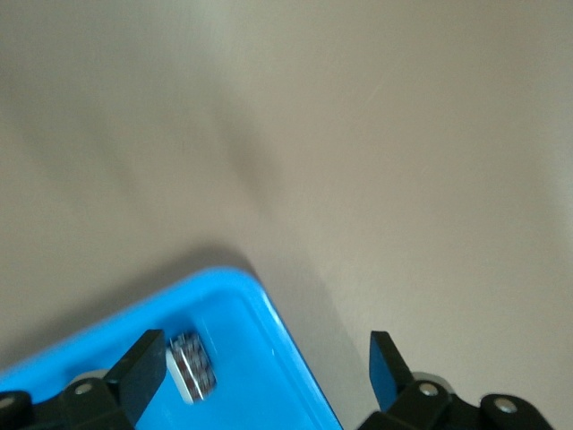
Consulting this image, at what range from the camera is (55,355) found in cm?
24.3

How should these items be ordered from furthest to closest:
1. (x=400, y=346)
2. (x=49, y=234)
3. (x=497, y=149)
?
(x=400, y=346), (x=497, y=149), (x=49, y=234)

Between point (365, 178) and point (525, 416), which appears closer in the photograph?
point (525, 416)

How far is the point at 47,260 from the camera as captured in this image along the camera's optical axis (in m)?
0.267

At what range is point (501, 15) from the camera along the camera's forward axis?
0.276 meters

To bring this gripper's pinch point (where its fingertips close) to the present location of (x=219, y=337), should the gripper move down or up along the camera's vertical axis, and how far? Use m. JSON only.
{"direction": "down", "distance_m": 0.038}

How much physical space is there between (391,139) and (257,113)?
0.362 ft

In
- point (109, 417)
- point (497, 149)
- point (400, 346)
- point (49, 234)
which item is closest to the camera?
point (109, 417)

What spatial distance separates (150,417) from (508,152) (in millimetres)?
384

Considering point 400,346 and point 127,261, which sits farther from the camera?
point 400,346

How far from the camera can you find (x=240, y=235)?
11.07 inches

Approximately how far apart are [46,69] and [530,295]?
1.456ft

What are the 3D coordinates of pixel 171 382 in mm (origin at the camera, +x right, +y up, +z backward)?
(-100, -138, -292)

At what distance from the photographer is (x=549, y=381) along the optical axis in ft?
1.121

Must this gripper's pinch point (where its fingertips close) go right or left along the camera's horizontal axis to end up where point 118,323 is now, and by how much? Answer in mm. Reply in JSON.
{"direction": "left", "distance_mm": 112}

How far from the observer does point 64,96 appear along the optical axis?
0.250 metres

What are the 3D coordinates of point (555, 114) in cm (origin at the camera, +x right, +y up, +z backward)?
(22.8, 9.0, -29.5)

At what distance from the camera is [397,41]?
0.270 meters

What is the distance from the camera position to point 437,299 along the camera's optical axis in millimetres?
311

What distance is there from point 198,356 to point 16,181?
19.1 centimetres

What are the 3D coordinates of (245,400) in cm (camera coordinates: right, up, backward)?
(-3.8, -16.0, -30.4)

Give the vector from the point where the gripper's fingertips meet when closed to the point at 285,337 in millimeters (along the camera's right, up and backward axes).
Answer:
(7, -29, -104)

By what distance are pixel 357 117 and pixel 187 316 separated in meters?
0.213

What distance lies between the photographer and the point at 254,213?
0.280 metres

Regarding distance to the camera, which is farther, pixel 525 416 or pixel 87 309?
pixel 87 309

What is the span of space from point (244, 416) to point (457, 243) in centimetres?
24.2

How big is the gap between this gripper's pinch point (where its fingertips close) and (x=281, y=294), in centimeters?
13.0
